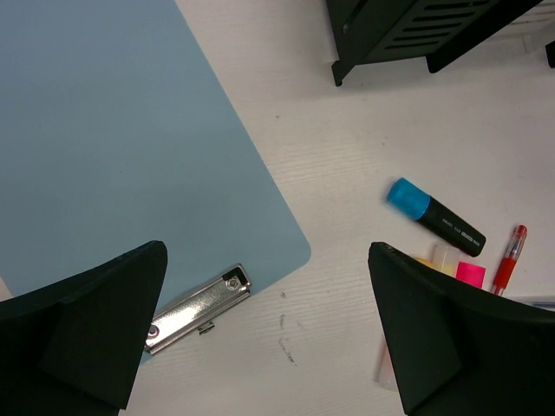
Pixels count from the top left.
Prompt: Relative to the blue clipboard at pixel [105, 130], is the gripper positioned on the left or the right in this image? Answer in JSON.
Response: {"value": "right"}

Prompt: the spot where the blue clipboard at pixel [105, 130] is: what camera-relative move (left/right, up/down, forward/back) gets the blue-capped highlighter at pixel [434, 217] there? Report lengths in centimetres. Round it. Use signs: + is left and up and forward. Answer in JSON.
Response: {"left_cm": 28, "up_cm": 7, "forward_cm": -3}

